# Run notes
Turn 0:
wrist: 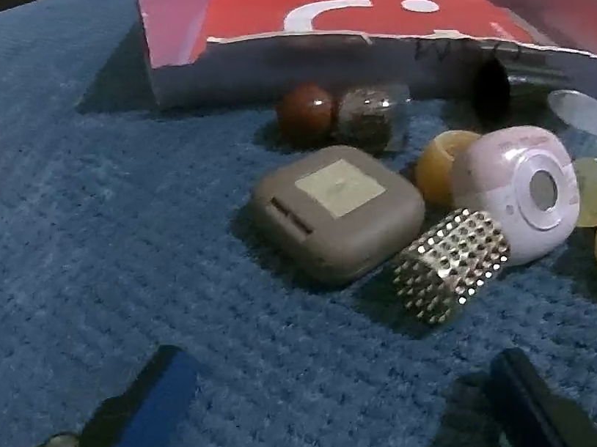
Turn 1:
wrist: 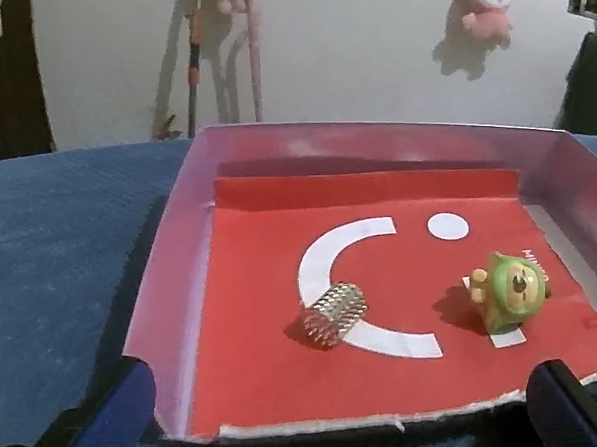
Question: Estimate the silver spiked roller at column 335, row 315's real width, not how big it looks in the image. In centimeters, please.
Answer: 2.5 cm

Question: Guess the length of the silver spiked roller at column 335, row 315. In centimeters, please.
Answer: 4.0 cm

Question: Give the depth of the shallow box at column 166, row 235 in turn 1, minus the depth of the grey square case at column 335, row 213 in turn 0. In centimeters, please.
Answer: 8.6 cm

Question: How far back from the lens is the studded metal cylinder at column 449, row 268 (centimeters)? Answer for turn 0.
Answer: 12.3 cm

